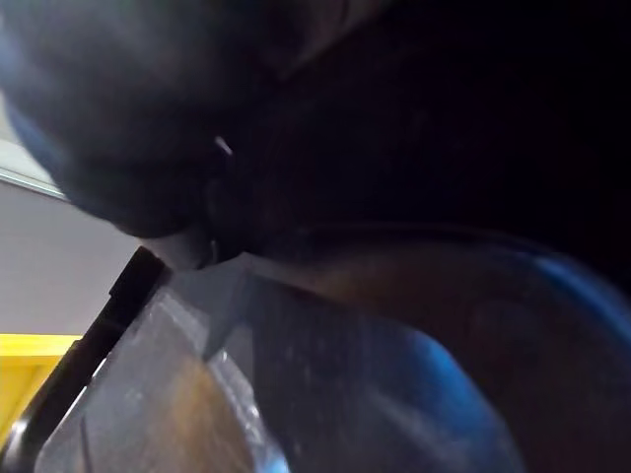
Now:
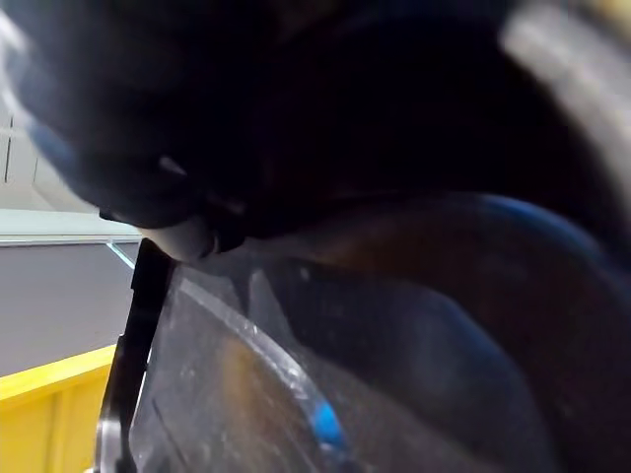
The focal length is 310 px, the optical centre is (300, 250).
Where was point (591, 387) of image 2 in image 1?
on the gripper
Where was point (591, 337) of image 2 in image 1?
on the gripper
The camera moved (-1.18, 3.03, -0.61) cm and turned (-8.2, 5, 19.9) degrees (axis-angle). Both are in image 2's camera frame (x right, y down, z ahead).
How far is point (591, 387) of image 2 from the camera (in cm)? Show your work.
Match in image 1: it moves with the camera, so can't triangulate
Estimated depth ≈ 6.7 cm
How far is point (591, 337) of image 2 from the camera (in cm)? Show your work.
Match in image 1: it moves with the camera, so can't triangulate
Estimated depth ≈ 6.7 cm
